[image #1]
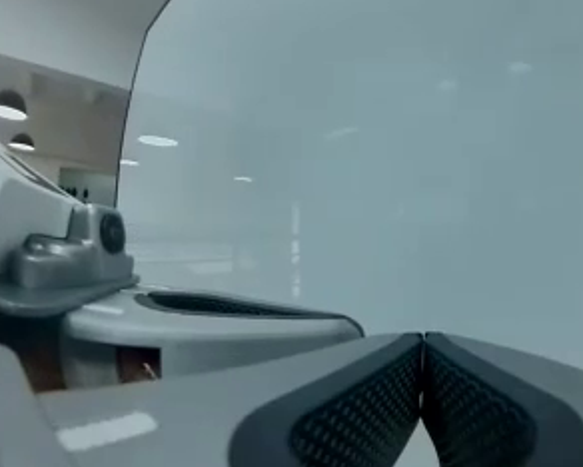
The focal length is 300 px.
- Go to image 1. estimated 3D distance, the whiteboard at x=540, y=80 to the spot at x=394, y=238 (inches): 4.5
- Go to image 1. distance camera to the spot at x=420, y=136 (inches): 5.7
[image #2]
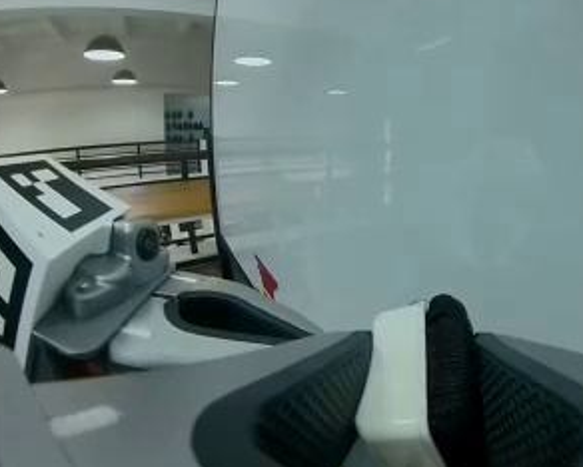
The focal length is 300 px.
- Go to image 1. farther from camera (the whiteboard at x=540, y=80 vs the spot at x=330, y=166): spot at x=330, y=166
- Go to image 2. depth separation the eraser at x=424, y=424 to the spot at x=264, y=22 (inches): 11.7
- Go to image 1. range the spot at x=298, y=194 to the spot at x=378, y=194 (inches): 3.1
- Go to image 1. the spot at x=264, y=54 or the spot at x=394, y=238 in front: spot at x=394, y=238
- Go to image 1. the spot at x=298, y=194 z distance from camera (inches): 9.3
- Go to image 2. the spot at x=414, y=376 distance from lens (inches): 3.8
